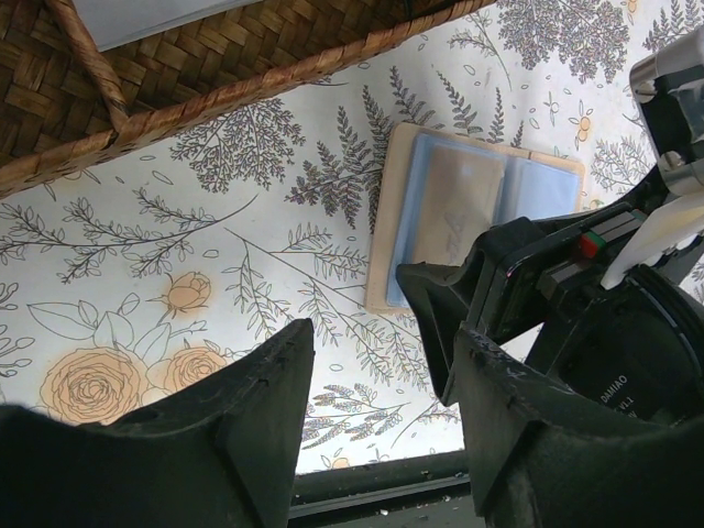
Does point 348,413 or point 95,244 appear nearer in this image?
point 95,244

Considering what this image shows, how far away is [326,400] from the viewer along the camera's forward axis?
0.26 metres

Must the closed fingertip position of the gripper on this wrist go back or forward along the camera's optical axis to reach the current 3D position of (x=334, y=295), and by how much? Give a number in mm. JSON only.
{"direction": "forward", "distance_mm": 105}

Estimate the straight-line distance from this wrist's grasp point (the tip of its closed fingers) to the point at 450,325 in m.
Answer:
0.07

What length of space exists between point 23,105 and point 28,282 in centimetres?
6.7

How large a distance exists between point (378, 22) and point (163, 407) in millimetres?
216

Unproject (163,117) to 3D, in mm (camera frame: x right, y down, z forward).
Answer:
(-52, -41, 135)

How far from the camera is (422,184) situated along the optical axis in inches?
10.20

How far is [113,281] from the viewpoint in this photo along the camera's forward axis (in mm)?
208

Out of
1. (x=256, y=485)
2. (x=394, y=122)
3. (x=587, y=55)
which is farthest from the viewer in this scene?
(x=587, y=55)

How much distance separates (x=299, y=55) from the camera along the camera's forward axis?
222 millimetres

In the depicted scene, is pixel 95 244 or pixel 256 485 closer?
pixel 256 485

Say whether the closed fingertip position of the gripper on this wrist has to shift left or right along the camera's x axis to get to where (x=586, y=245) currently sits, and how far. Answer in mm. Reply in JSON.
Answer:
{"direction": "right", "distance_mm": 68}

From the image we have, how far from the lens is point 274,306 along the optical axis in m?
0.24

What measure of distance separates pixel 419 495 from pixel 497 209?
0.625 feet

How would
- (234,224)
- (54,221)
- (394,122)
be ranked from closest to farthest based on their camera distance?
(54,221), (234,224), (394,122)

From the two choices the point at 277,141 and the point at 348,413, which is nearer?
the point at 277,141

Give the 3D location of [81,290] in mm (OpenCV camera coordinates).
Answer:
(-112, 11, 204)

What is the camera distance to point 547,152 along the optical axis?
0.988 feet

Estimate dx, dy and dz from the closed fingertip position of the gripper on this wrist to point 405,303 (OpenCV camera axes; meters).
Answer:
(0.022, 0.002, 0.124)

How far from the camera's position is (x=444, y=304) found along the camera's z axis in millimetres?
210

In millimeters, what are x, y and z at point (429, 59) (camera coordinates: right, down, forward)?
(42, -110, 253)

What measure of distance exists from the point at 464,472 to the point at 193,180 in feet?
0.84

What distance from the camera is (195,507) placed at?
6.2cm

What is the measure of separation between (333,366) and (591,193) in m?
0.22

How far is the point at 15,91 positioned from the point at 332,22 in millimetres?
132

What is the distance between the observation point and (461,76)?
264mm
